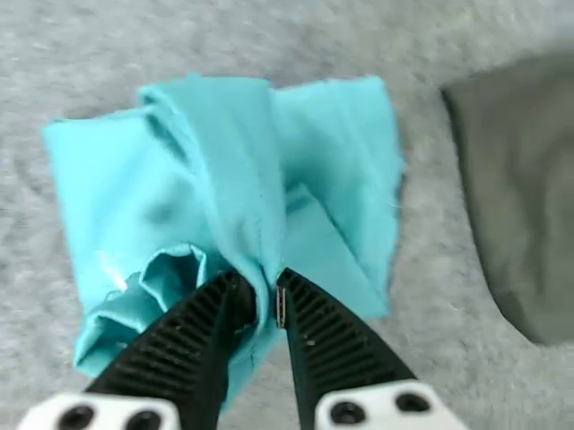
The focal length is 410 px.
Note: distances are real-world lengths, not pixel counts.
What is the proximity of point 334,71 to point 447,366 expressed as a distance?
0.193 meters

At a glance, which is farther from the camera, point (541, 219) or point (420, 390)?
point (541, 219)

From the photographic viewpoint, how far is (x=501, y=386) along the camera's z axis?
0.864 feet

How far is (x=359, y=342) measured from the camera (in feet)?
0.308

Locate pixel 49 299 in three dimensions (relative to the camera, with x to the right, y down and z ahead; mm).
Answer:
(-122, 48, 221)

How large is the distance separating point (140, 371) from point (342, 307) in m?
0.051

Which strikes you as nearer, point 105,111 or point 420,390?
point 420,390

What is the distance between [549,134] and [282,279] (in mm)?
188

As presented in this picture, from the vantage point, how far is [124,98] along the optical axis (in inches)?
8.45

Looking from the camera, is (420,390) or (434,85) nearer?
(420,390)

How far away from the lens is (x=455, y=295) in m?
0.252

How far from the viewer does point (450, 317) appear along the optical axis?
0.253 metres

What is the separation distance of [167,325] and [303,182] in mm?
123

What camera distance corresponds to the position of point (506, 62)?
0.775 ft

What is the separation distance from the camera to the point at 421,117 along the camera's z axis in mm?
232

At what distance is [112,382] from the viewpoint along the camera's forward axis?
0.269 feet

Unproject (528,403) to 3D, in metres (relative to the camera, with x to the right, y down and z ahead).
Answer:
(0.166, 0.127, 0.267)
